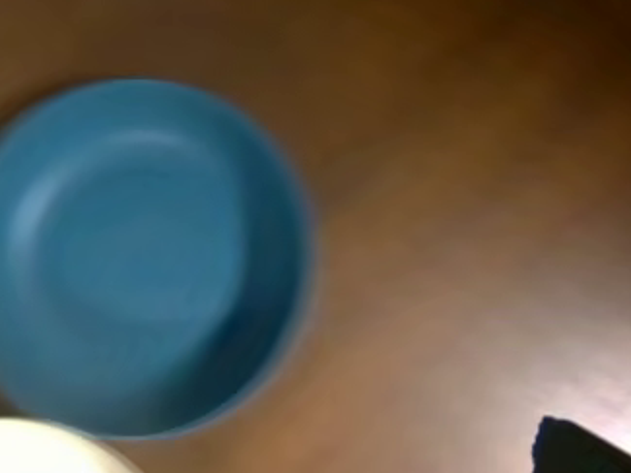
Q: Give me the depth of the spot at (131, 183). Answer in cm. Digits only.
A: 38.6
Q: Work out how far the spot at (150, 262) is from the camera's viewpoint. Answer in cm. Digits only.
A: 38.5
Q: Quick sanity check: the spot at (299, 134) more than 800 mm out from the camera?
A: No.
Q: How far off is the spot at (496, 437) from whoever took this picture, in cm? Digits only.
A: 40.0
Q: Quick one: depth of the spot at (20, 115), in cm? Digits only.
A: 39.0
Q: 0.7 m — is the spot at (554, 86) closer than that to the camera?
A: Yes.
